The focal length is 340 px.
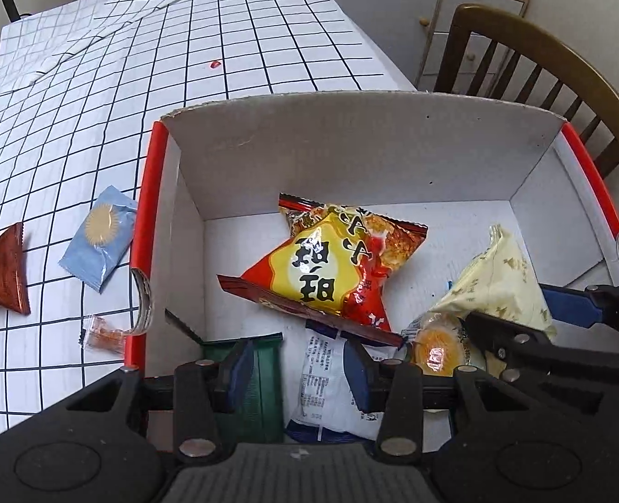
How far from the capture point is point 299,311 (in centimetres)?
19.4

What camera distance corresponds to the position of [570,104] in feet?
1.740

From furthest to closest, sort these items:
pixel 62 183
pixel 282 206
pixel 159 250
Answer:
pixel 62 183
pixel 282 206
pixel 159 250

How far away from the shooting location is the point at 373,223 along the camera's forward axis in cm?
20.5

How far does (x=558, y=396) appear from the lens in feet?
0.265

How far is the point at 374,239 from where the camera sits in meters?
0.201

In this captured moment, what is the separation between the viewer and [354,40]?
400 mm

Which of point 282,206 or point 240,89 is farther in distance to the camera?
point 240,89

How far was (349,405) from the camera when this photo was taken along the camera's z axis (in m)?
0.189

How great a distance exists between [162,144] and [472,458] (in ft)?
0.619

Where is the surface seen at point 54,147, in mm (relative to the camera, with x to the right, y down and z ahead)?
(-299, -127, 311)

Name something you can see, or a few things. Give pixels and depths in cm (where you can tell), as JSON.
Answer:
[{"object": "clear-wrapped sweet", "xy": [103, 339]}, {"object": "light blue sachet", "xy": [101, 243], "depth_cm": 24.1}, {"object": "green cracker pack", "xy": [256, 385]}, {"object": "cardboard box", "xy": [348, 152], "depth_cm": 21.8}, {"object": "red-and-yellow chip bag", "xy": [330, 266], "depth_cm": 18.2}, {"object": "checkered desk", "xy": [73, 119], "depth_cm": 33.3}]

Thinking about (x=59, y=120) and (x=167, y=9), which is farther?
(x=167, y=9)

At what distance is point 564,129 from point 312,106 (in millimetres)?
187

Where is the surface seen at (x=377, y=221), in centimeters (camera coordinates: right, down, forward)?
(4.2, -1.9, 20.7)

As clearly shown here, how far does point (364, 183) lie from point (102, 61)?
453 mm

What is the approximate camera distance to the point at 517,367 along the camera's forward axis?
0.377ft

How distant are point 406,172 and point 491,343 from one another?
141 millimetres
